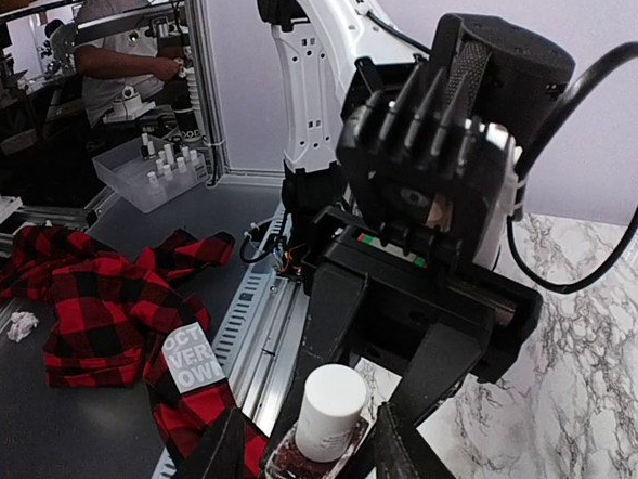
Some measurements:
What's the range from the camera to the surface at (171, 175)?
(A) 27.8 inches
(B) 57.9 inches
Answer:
A
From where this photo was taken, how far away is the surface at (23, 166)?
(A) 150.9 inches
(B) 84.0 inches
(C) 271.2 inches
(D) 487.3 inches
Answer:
B
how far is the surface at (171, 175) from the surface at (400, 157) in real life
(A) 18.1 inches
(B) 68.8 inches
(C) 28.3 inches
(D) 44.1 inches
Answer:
C
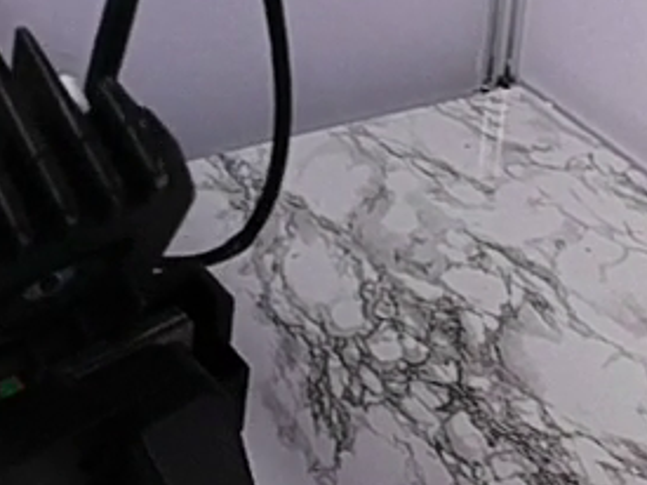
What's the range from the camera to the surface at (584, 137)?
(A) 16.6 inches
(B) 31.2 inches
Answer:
B
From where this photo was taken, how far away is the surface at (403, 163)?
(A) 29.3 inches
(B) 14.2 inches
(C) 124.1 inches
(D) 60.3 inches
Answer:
A
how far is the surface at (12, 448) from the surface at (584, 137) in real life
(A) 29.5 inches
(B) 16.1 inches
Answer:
A
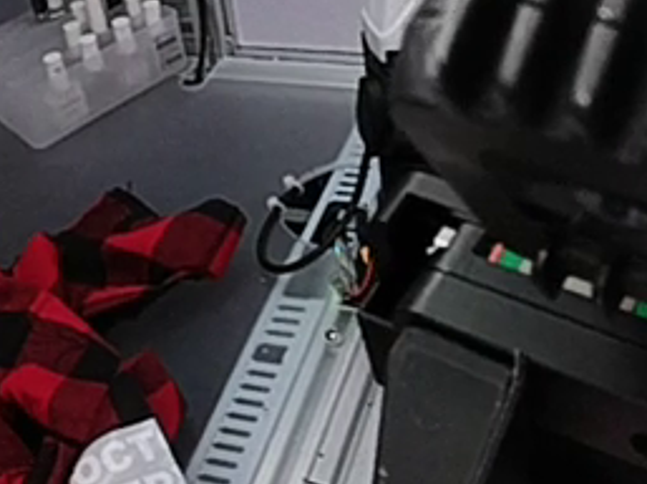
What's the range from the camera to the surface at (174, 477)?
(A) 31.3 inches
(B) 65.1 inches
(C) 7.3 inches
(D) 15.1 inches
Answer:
D
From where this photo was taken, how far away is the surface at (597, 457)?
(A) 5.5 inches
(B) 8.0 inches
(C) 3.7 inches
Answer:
A
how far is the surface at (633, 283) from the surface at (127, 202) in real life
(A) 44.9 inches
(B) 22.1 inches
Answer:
B
